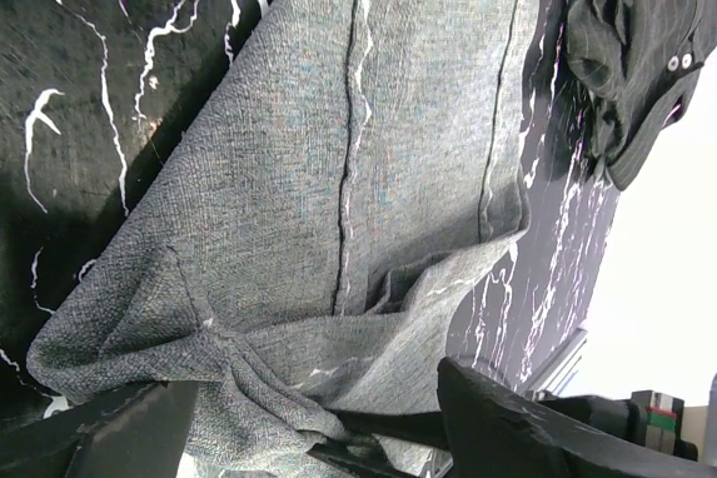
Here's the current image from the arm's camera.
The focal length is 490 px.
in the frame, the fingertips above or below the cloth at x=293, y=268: below
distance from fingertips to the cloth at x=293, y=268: 1.8 inches
